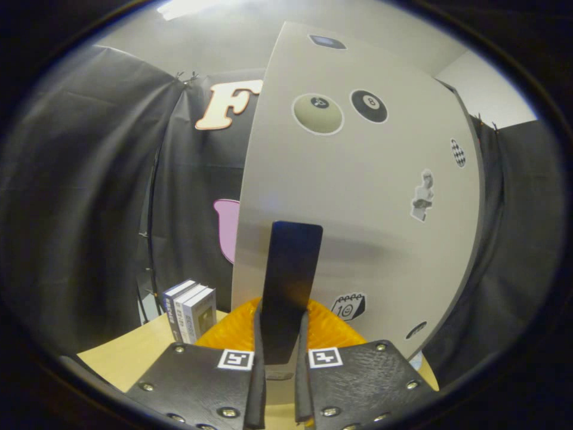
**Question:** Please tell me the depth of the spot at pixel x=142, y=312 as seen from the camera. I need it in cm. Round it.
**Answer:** 70

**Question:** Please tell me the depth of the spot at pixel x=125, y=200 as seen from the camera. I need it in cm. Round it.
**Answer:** 62

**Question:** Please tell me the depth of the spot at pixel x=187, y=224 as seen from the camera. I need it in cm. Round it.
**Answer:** 72

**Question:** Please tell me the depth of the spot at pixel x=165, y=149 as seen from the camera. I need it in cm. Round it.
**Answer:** 71

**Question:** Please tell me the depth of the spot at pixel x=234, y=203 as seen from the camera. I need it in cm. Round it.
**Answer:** 70

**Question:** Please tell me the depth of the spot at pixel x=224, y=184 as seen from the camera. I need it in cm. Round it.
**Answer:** 70

